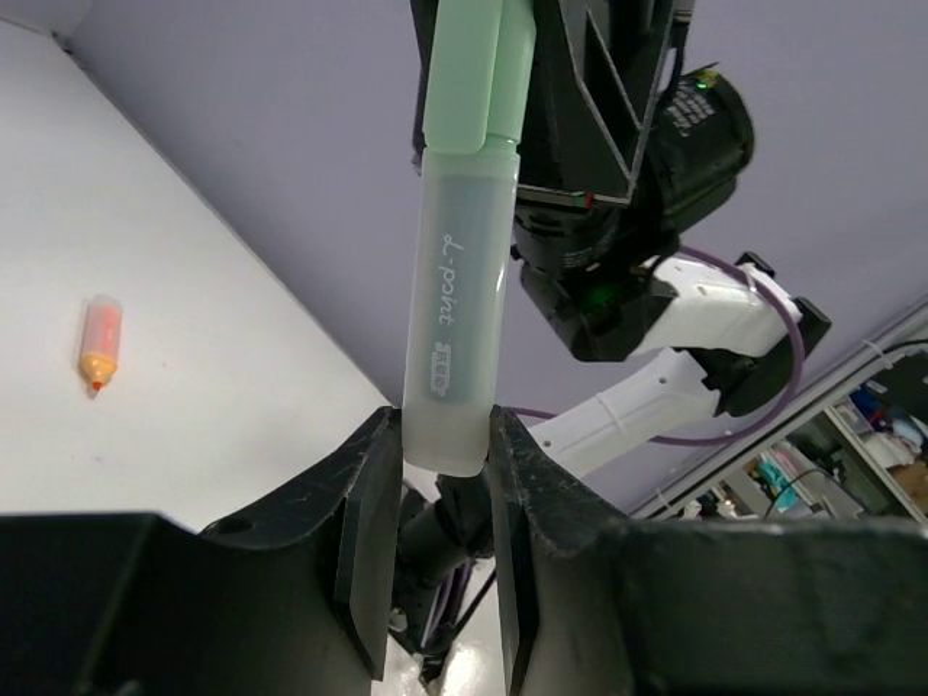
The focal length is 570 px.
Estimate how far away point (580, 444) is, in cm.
49.8
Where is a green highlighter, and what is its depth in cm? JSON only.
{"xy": [485, 36], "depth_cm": 11.9}
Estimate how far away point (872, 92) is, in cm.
64.6
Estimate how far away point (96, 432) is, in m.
0.38
